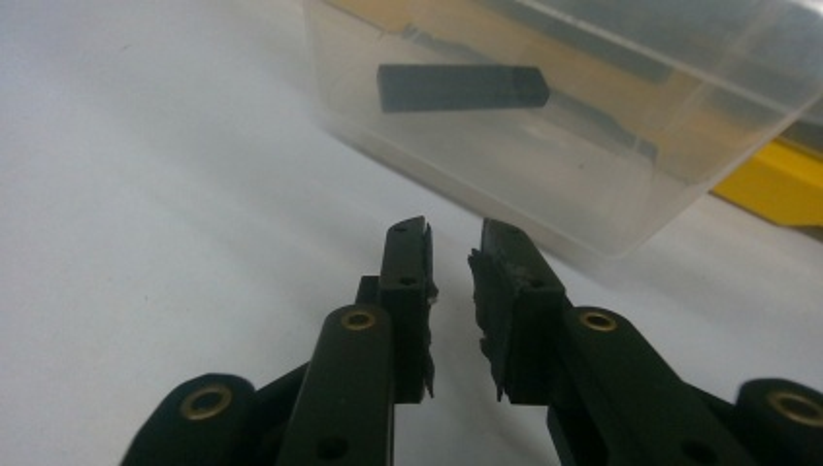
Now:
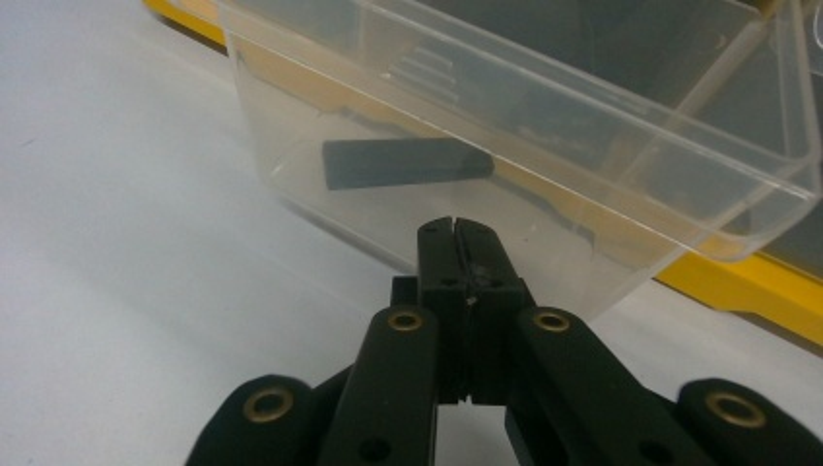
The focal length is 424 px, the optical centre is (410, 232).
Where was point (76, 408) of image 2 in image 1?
[176, 263]
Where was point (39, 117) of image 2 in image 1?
[129, 27]
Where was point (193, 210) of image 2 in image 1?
[269, 110]
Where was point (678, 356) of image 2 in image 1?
[737, 263]
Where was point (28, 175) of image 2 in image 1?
[122, 74]
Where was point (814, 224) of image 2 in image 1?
out of view
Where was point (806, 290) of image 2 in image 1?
out of view
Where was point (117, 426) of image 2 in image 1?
[211, 279]
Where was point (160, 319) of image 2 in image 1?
[244, 197]
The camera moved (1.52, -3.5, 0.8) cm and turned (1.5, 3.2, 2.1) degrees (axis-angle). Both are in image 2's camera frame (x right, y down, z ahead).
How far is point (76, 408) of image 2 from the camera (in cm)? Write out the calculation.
Same point in image 1: (176, 263)
Lens distortion: small
With the camera's turn undone = (176, 263) rotated by (-1.5, -3.2, -2.1) degrees = (145, 285)
Shift in y = 285 - 408 = -123 px
Pixels from centre = 285 - 232 = 53 px
Depth = (focal length · move down - pixels from centre · move ahead) / shift = (424 · (-3.5) - 53 · 0.8) / (-123) = (-1484 - 42.4) / (-123) = -1526.4 / (-123) = 12.4 cm
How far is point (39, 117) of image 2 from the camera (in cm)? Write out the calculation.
Same point in image 1: (129, 27)
Lens distortion: small
With the camera's turn undone = (129, 27) rotated by (-1.5, -3.2, -2.1) degrees = (90, 44)
Shift in y = 44 - 117 = -73 px
Pixels from centre = 44 - 232 = -188 px
Depth = (focal length · move down - pixels from centre · move ahead) / shift = (424 · (-3.5) - (-188) · 0.8) / (-73) = (-1484 - (-150.4)) / (-73) = -1333.6 / (-73) = 18.3 cm
